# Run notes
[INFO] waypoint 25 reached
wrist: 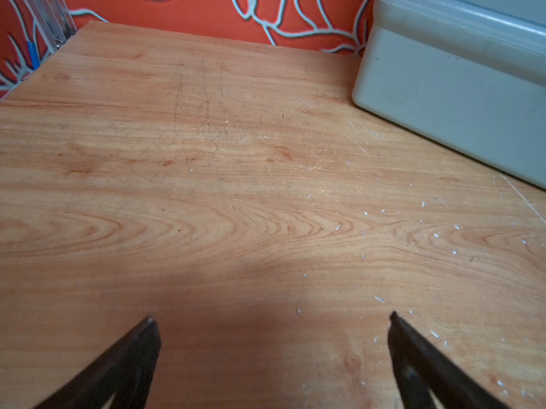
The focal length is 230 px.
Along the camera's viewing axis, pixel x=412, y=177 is 9.6 inches out.
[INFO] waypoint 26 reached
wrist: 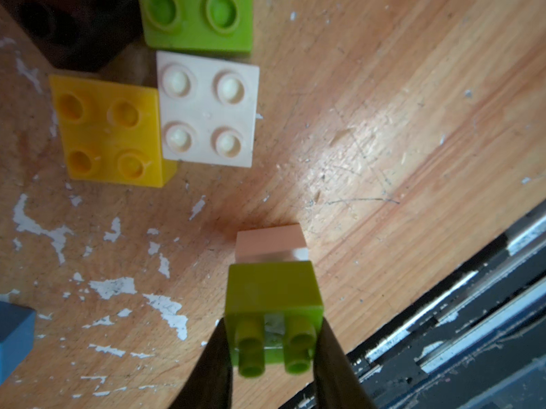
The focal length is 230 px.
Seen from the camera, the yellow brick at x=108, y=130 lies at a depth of 3.0 inches.
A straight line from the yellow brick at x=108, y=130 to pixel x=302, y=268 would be 3.2 inches long.
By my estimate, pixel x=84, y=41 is 2.6 inches from the camera.
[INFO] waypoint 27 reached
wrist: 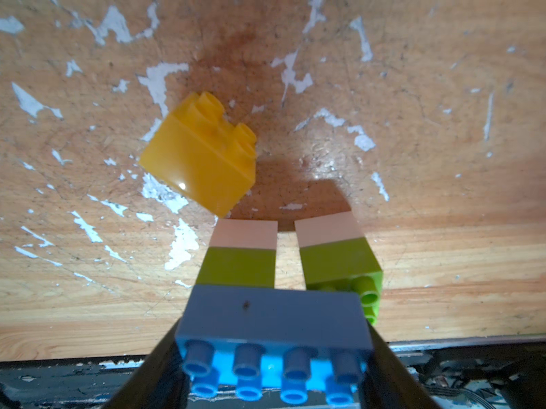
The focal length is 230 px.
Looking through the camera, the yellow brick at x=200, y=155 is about 2.7 inches away.
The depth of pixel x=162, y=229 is 4.9 inches.
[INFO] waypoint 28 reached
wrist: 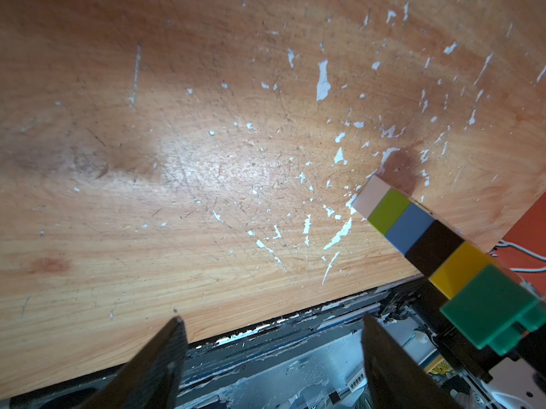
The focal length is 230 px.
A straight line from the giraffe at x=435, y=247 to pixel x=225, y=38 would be 6.6 inches long.
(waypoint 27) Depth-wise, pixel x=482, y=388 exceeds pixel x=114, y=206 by 5.8 inches.
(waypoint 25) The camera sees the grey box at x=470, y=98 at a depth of 9.6 inches.
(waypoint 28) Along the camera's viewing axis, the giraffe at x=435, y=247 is 6.0 inches out.
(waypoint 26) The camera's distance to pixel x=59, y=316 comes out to 5.0 inches.
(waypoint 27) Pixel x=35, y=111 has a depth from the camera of 3.5 inches.
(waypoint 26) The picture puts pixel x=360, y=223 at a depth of 4.7 inches.
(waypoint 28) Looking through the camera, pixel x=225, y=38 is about 3.8 inches away.
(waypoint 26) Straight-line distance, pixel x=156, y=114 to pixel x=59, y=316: 5.1 inches.
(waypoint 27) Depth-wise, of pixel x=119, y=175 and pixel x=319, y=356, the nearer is pixel x=319, y=356.
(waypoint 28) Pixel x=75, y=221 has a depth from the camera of 4.5 inches.
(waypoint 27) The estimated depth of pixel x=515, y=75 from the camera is 3.6 inches.
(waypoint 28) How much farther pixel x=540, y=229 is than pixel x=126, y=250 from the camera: 15.2 inches.
